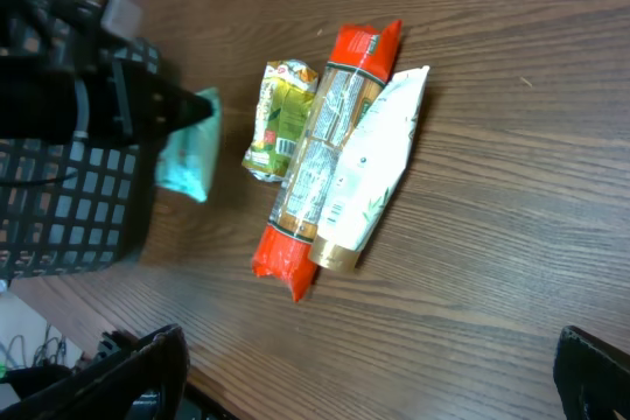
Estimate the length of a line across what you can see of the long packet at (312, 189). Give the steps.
True size ≈ 27.4 cm
Endpoints: (279, 278), (374, 30)
Apparent size = √((374 - 279)² + (278 - 30)²) = 266 px
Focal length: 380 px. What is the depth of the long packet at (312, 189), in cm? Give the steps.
Distance from the camera = focal length · true size / apparent size = 380 · 27.4 / 266 = 39.1 cm
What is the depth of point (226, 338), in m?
0.464
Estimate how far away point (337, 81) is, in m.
0.392
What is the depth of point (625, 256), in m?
0.286
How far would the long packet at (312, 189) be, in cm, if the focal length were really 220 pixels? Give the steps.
Distance from the camera = focal length · true size / apparent size = 220 · 27.4 / 266 = 22.7 cm
